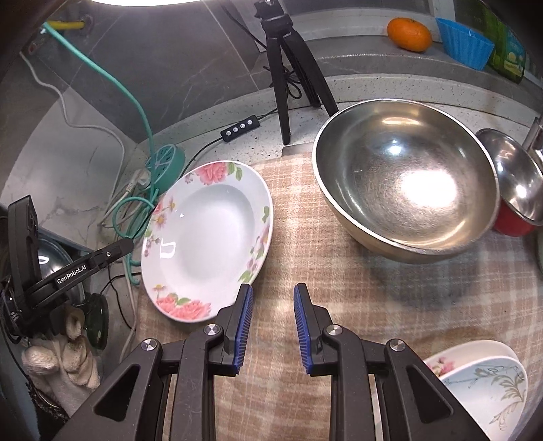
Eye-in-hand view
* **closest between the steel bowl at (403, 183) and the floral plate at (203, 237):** the steel bowl
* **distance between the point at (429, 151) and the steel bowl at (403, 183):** 42mm
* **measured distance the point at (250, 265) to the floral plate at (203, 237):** 90mm
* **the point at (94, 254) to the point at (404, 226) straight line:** 273mm
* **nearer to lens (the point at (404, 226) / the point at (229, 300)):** the point at (404, 226)
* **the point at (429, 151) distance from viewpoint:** 134mm
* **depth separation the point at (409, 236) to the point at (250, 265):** 41mm
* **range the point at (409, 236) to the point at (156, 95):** 460mm
